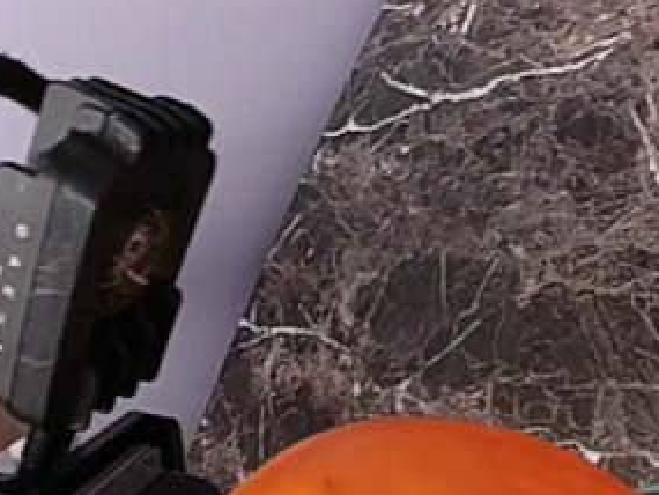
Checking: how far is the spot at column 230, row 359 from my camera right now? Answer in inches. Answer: 24.1 inches
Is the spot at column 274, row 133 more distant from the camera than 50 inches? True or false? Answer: false
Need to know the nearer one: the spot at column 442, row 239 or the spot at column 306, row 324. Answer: the spot at column 442, row 239
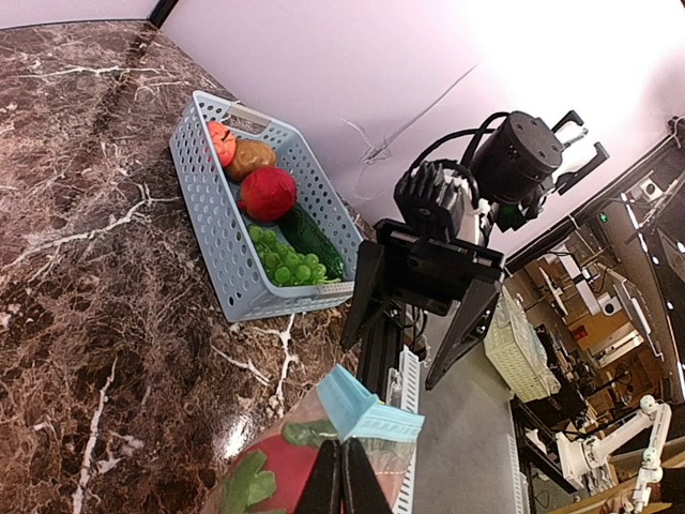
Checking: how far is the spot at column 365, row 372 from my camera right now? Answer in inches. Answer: 18.6 inches
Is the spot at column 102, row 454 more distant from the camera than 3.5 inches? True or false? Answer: true
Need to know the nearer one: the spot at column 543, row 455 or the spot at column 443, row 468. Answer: the spot at column 443, row 468
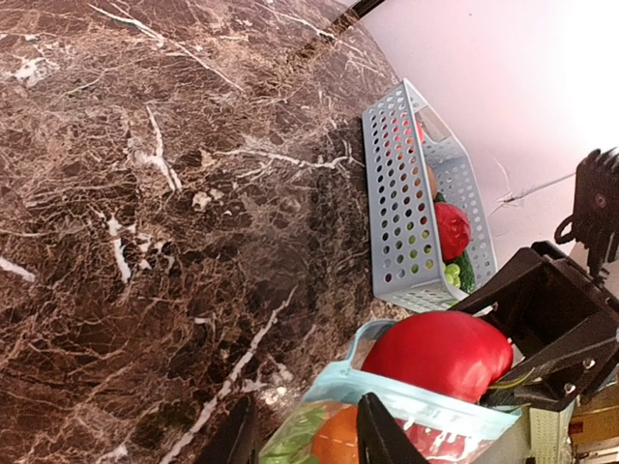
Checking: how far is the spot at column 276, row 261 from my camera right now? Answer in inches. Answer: 10.0 inches
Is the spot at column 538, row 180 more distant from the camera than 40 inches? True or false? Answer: false
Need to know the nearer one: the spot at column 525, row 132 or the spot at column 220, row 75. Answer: the spot at column 220, row 75
